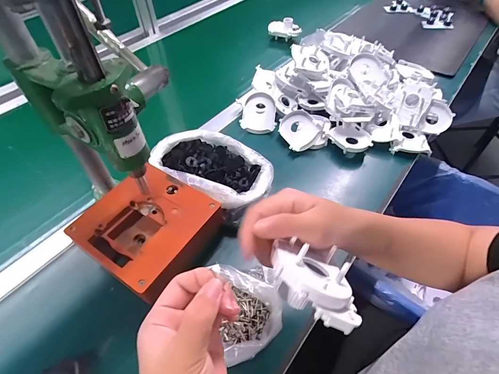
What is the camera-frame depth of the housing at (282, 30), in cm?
86.7
